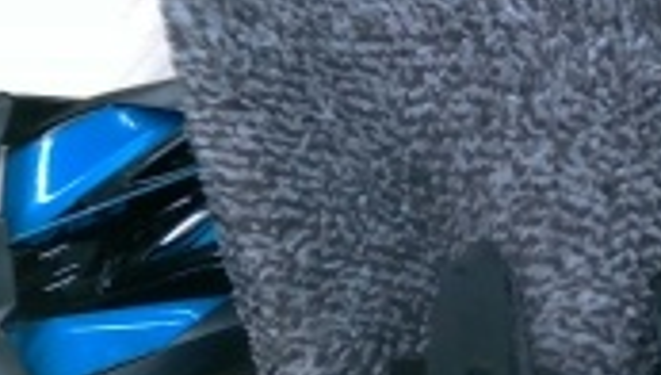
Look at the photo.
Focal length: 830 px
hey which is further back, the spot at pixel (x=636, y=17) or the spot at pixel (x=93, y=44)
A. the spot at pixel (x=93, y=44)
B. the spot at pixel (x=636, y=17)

A

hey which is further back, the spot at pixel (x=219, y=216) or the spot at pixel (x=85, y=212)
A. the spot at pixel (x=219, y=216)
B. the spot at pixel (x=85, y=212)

B

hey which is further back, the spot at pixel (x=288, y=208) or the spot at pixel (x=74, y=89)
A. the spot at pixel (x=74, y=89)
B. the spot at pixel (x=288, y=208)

A

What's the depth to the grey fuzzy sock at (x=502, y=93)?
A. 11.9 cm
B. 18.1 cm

A

